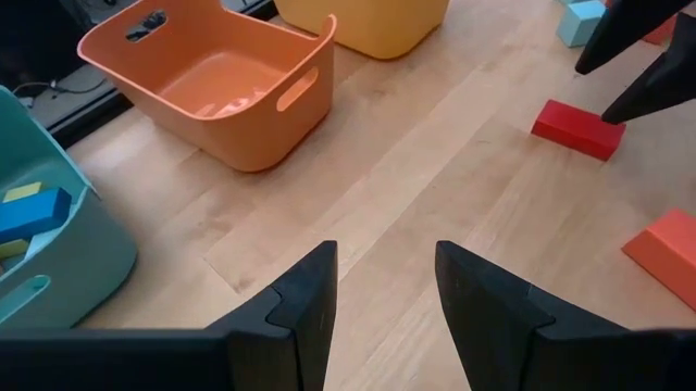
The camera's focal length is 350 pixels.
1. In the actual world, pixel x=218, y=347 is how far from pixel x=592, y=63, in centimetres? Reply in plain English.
In the real scene, pixel x=218, y=347 and pixel x=592, y=63 are separated by 33 cm, point to point.
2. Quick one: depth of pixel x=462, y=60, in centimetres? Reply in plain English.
Pixel x=462, y=60 has a depth from the camera of 36 cm.
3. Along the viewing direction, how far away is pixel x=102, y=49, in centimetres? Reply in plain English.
Measured from the camera, pixel x=102, y=49 is 31 cm away.
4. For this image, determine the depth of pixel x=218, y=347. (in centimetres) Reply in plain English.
From the lens, pixel x=218, y=347 is about 4 cm away.
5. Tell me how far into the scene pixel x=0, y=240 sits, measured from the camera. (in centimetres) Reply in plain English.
Along the camera's viewing axis, pixel x=0, y=240 is 26 cm out.
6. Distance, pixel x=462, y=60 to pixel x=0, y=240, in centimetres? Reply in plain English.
Going straight from pixel x=462, y=60 to pixel x=0, y=240 covers 42 cm.
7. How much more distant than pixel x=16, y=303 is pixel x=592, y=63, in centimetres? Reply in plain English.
From the camera, pixel x=592, y=63 is more distant than pixel x=16, y=303 by 7 cm.
